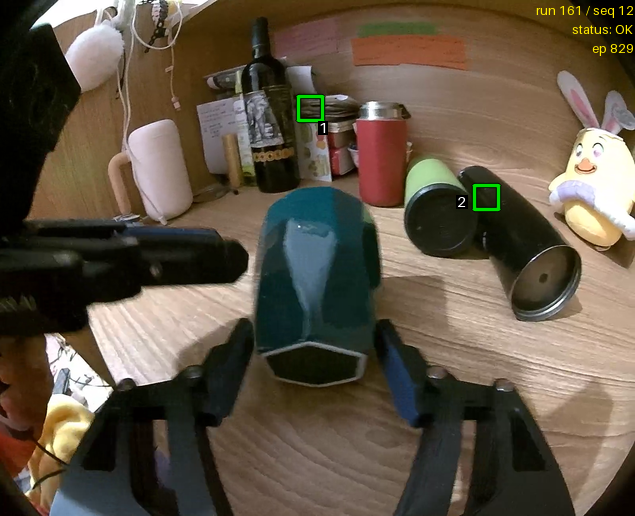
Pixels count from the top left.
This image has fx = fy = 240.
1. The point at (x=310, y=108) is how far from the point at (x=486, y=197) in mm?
294
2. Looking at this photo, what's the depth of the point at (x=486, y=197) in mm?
171
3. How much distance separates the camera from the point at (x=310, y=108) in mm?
333
